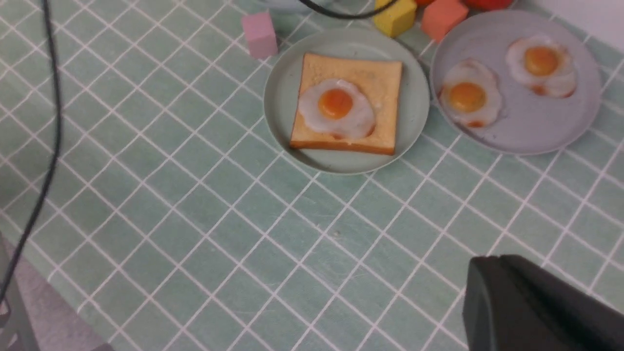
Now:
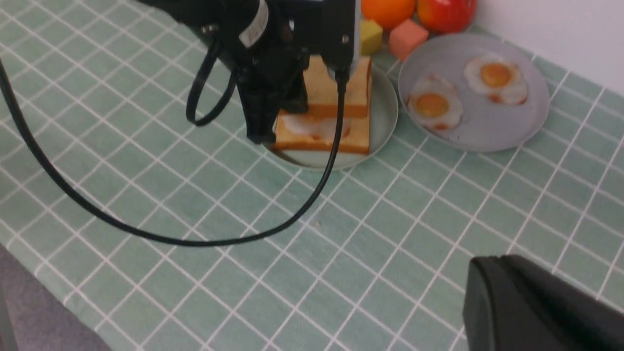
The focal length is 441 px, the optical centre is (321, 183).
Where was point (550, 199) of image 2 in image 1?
[590, 210]
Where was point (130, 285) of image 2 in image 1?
[143, 296]
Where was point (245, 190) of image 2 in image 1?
[261, 194]
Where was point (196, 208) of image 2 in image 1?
[209, 213]
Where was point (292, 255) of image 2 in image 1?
[308, 267]
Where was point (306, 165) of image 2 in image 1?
[326, 166]
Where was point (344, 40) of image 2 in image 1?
moved
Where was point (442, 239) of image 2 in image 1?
[469, 254]
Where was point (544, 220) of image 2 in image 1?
[582, 235]
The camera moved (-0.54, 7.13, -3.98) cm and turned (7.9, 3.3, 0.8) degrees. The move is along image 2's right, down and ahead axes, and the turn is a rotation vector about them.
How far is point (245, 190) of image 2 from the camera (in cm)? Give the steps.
Same point in image 1: (261, 194)
Lens distortion: small
With the camera's turn undone = (261, 194) rotated by (-7.9, -3.3, -0.8) degrees = (234, 257)
Shift in y = 257 - 190 = 67 px
Pixels from centre = 257 - 183 = 74 px
Depth = (focal length × move down - pixels from centre × move ahead) / shift = (441 × 7.13 - 74 × (-3.98)) / 67 = (3144.33 - (-294.52)) / 67 = 3438.85 / 67 = 51.3 cm
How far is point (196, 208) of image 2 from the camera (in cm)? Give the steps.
Same point in image 1: (209, 213)
Lens distortion: small
With the camera's turn undone = (209, 213) rotated by (-7.9, -3.3, -0.8) degrees = (180, 278)
Shift in y = 278 - 208 = 70 px
Pixels from centre = 278 - 183 = 95 px
Depth = (focal length × move down - pixels from centre × move ahead) / shift = (441 × 7.13 - 95 × (-3.98)) / 70 = (3144.33 - (-378.1)) / 70 = 3522.43 / 70 = 50.3 cm
